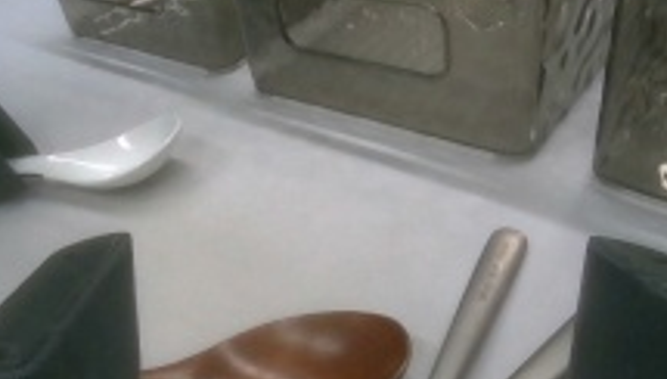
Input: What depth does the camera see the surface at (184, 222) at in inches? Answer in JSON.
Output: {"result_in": 10.9}
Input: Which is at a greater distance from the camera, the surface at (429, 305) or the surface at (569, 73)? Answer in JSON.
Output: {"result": "surface at (569, 73)"}
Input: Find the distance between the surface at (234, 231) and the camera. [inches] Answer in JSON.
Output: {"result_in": 10.6}
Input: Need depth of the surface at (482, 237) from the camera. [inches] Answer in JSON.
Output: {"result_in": 9.7}
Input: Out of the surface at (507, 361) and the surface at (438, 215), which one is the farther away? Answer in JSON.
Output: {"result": "surface at (438, 215)"}
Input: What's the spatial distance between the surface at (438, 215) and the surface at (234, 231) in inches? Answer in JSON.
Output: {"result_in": 3.2}
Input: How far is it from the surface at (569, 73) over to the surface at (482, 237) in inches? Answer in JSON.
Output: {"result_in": 3.2}
